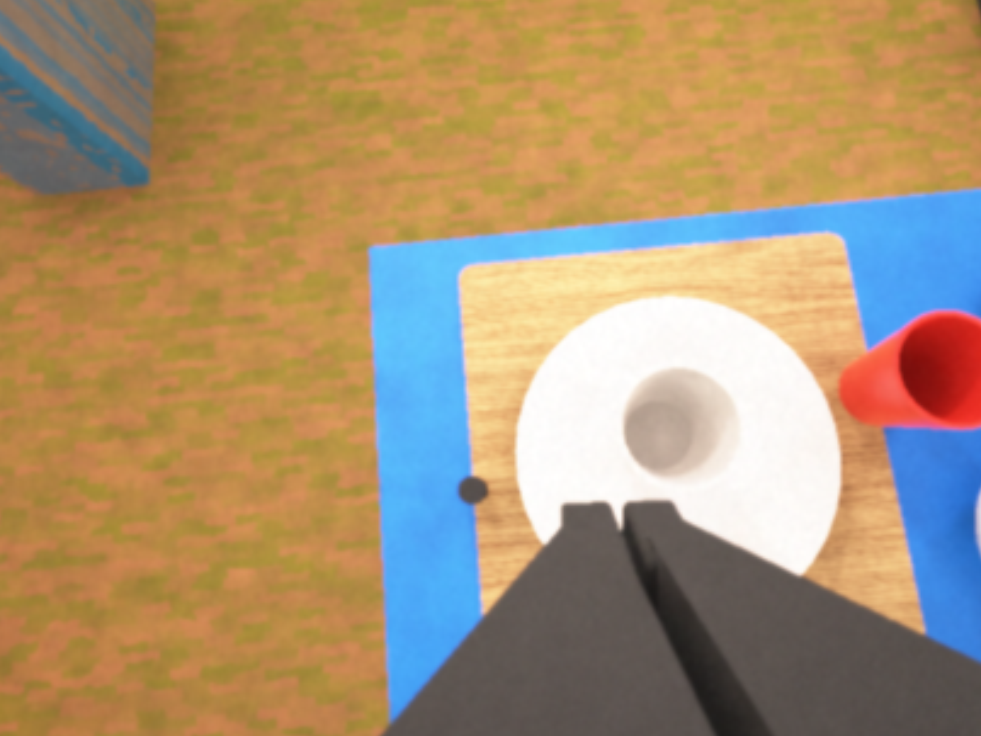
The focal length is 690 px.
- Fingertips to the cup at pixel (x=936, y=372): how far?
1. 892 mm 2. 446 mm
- 2. 446 mm
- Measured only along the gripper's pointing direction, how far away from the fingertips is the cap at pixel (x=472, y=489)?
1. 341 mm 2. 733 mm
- 1. 341 mm
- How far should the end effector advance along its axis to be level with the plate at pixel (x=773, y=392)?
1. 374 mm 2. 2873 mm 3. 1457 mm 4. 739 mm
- 1. 374 mm
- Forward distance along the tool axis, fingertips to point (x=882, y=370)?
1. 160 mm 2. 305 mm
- 2. 305 mm
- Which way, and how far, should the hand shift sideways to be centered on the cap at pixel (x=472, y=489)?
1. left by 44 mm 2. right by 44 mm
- 1. left by 44 mm
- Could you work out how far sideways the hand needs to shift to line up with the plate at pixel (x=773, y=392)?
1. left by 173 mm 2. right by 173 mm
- 2. right by 173 mm
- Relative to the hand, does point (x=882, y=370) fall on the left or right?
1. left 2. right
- 2. right
